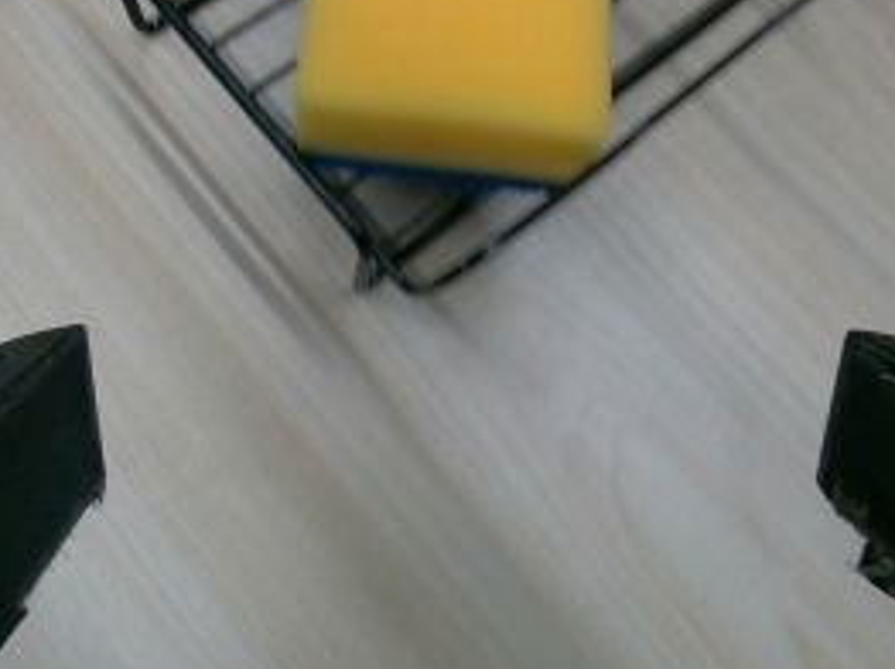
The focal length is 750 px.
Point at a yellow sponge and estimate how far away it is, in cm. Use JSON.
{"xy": [456, 35], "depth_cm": 15.6}
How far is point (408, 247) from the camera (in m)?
0.219
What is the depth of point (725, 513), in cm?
21.0
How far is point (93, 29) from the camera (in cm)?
23.0
